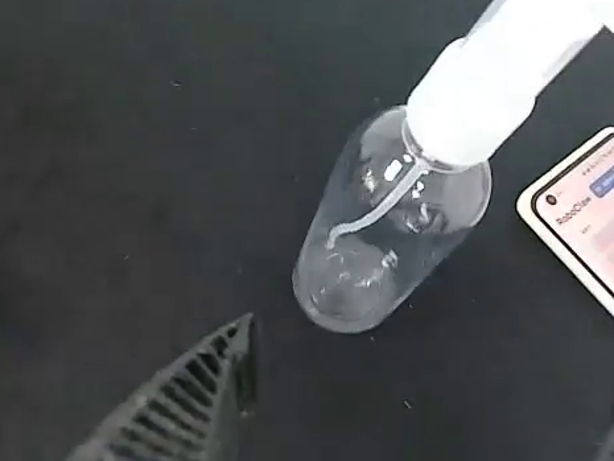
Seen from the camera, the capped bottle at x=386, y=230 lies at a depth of 0.15 m.
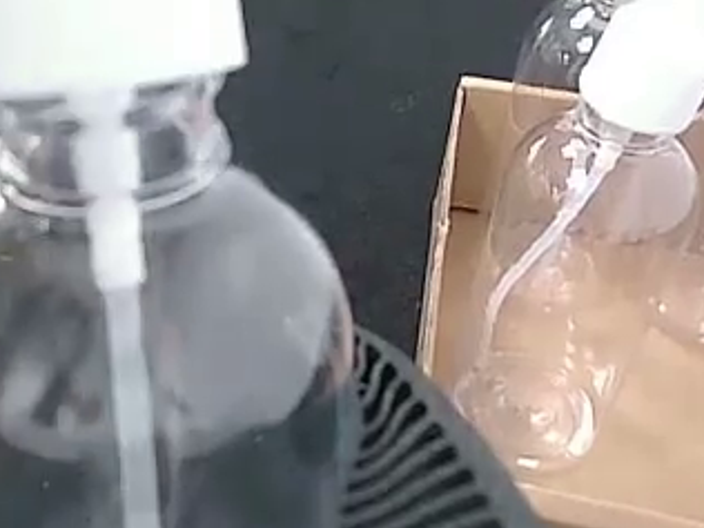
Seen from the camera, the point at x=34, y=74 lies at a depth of 0.08 m.
